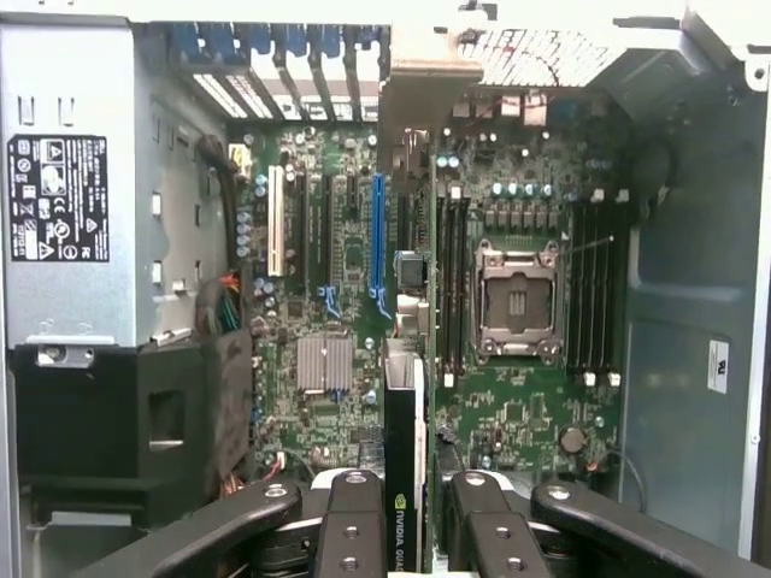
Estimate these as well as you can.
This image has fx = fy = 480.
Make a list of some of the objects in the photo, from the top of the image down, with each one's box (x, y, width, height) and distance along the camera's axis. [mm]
metal computer case: [92, 1, 679, 555], 305 mm
green motherboard: [239, 106, 389, 366], 385 mm

